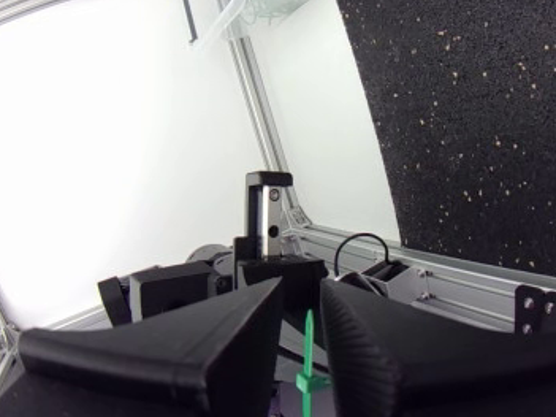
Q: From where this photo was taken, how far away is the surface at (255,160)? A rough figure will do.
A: 86 centimetres
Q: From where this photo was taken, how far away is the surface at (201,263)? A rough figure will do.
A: 22 centimetres
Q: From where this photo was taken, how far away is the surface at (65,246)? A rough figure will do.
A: 68 centimetres
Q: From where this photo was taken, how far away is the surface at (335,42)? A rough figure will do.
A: 52 centimetres
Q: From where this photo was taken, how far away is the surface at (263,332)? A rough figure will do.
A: 8 centimetres
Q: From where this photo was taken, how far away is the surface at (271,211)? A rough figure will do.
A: 20 centimetres
